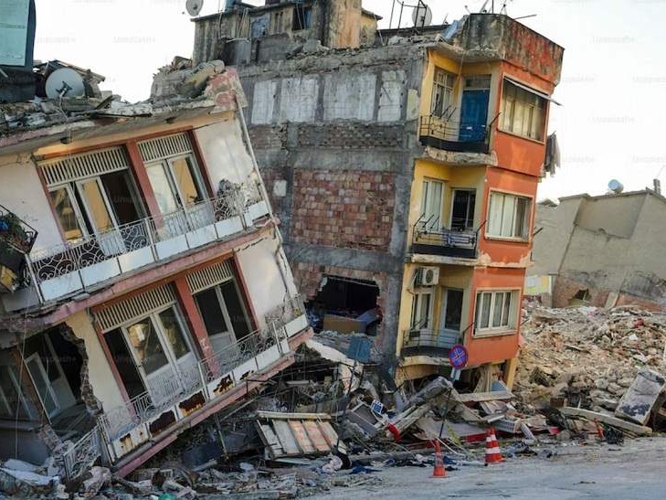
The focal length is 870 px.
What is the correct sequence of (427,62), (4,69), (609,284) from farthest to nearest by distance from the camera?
1. (609,284)
2. (427,62)
3. (4,69)

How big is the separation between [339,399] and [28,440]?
758 cm

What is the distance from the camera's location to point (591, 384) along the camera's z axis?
27358mm

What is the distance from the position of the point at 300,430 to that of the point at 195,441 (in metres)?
2.23

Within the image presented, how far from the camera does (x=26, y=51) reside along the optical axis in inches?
705

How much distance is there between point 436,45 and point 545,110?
558 cm

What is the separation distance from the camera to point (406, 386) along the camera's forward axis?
24855 mm

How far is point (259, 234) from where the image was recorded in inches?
789

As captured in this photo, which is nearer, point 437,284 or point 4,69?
point 4,69

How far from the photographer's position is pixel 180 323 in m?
18.7

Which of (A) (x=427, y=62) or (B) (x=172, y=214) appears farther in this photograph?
(A) (x=427, y=62)

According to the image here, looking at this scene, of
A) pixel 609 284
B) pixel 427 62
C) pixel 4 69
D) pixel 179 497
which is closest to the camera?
pixel 179 497

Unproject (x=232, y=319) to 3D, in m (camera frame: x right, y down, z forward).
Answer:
(-2.32, 1.60, 20.10)

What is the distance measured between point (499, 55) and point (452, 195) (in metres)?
4.28

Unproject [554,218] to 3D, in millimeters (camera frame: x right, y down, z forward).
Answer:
(11536, -1621, 45351)

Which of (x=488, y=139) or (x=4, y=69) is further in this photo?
(x=488, y=139)

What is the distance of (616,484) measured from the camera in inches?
564

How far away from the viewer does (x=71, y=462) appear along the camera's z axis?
15158 millimetres

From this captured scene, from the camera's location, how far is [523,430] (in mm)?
22568

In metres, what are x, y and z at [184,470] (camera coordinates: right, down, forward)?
(-2.79, 4.13, 16.32)

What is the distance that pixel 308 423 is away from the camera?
63.1ft

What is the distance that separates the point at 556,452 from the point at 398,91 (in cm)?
1075

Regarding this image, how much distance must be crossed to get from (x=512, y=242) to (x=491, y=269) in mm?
1417
